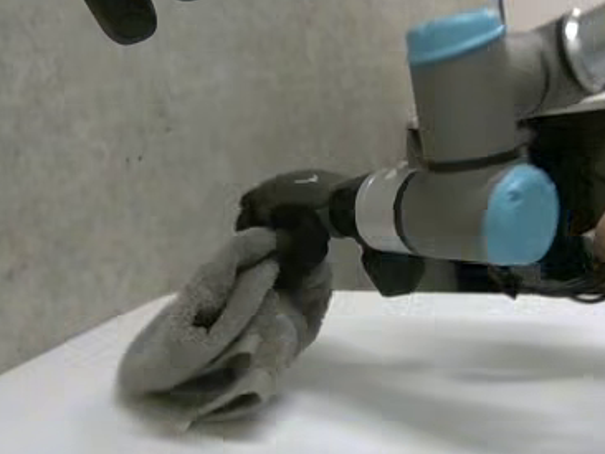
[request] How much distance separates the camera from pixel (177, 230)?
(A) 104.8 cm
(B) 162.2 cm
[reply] (A)
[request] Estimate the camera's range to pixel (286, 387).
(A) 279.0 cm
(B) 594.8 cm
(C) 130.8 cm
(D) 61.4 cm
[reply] (D)
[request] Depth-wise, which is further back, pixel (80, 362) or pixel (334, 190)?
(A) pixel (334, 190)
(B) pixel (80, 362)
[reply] (B)
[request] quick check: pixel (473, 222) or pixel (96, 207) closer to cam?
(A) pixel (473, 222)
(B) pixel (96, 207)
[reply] (A)
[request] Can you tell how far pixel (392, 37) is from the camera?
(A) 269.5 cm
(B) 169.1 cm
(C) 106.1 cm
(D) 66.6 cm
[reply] (B)
